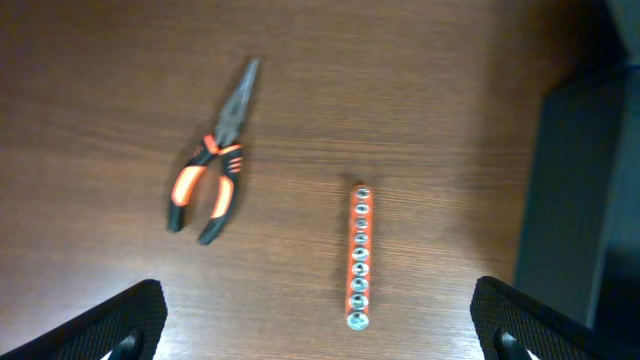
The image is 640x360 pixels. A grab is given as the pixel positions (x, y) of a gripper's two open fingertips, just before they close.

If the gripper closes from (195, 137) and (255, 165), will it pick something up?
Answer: Yes

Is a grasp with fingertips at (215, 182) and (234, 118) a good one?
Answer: No

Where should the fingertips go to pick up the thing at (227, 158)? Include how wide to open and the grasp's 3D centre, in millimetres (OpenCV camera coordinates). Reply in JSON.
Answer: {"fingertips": [[194, 137], [255, 163]], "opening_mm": 60, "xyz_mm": [-85, -27, 288]}

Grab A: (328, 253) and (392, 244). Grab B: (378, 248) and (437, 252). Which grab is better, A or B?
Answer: A

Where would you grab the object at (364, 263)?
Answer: [[337, 253], [381, 254]]

